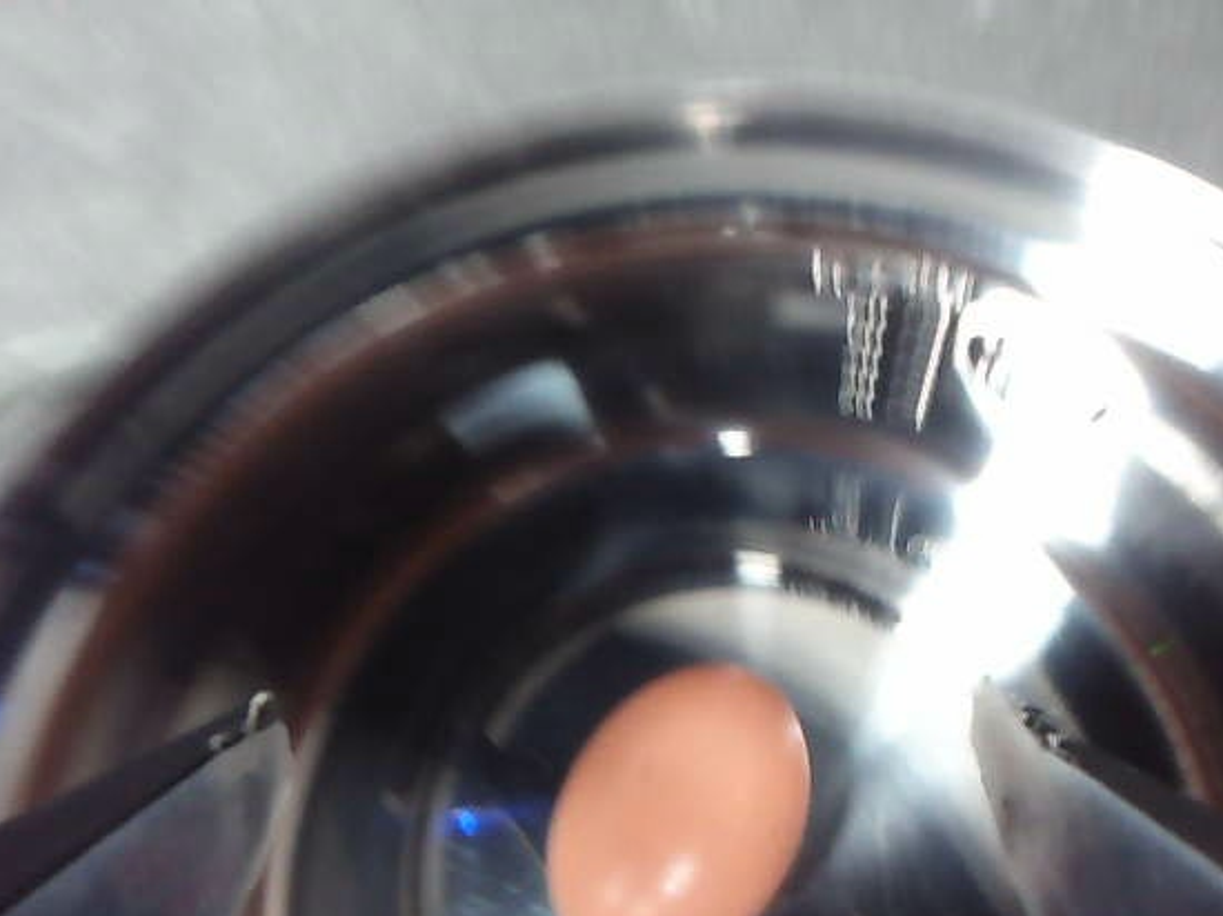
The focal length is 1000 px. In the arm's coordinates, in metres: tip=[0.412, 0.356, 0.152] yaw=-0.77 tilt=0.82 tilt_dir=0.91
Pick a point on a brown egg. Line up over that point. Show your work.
Brown egg: at (679, 817)
Where the gripper would land: (666, 783)
Gap right in the image ≈ 0.002 m
Gap up in the image ≈ -0.005 m
Image right, in the arm's axes = (cos(yaw), sin(yaw)) = (cos(-0.77), sin(-0.77)) = (0.718, -0.696)
Image up, in the arm's axes = (-sin(yaw), cos(yaw)) = (0.696, 0.718)
Move = gap right × image right + gap up × image up = 0.002 × (0.718, -0.696) + (-0.005) × (0.696, 0.718) = (-0.002, -0.005) m
New position = tip + move = (0.412, 0.356) + (-0.002, -0.005) = (0.410, 0.351) m
Distance to move = √((-0.002)² + (-0.005)²) = 0.005 m
Already lined up (within 0.02 m)? 0.005 < 0.02, so yes
